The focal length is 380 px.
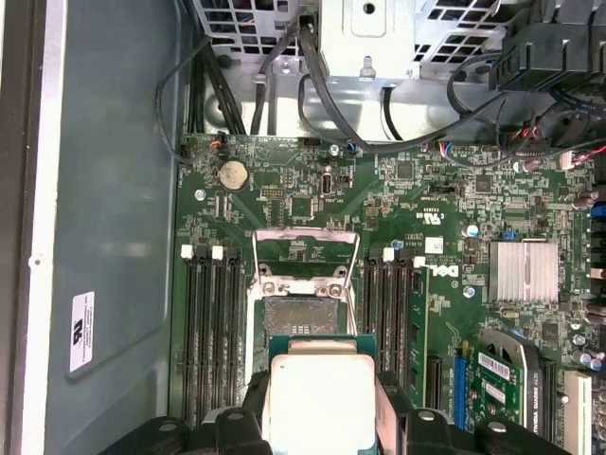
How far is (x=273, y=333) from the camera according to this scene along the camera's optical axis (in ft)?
0.862

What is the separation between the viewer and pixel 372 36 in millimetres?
190

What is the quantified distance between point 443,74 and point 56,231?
0.921 feet

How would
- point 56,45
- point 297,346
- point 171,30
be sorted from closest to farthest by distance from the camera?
point 56,45 → point 297,346 → point 171,30

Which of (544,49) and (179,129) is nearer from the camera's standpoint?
(544,49)

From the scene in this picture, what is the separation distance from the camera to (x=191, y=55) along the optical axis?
0.251 m

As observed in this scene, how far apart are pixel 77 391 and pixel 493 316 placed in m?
0.258

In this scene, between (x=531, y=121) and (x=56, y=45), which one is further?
(x=531, y=121)

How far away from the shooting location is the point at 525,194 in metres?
0.273

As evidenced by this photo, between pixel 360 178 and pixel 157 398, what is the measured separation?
0.206 m

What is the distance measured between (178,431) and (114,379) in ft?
0.339

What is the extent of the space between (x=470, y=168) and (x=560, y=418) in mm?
191

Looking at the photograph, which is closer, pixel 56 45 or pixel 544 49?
pixel 56 45

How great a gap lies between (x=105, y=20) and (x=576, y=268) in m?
0.326

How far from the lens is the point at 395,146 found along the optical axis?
0.861 feet

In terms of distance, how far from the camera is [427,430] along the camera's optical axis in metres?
0.099

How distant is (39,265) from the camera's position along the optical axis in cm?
11.6

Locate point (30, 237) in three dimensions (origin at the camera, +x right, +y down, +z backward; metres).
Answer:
(-0.084, 0.002, -0.116)

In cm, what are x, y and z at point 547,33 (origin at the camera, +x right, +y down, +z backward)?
(13.3, -10.7, -20.1)

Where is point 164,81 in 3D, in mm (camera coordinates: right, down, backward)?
(-85, -93, -231)

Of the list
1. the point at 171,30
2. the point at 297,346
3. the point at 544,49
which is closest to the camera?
the point at 297,346

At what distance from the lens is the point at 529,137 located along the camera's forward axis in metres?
0.264

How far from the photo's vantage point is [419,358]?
242 mm
